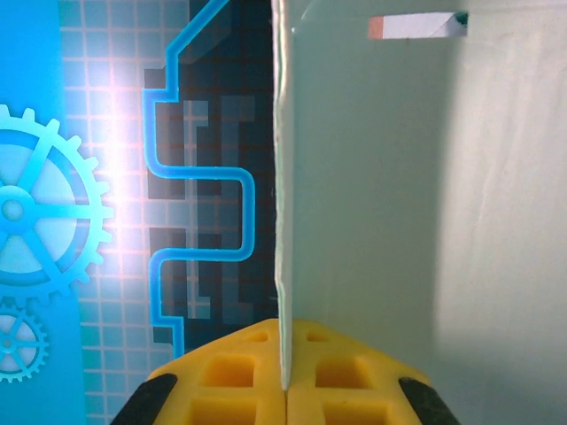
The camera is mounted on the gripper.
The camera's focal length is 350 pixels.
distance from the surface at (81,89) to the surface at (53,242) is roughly 22.1 cm
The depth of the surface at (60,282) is 50.4 cm.
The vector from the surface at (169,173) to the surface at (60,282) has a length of 23.3 cm.
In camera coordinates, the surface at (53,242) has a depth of 49.6 cm.
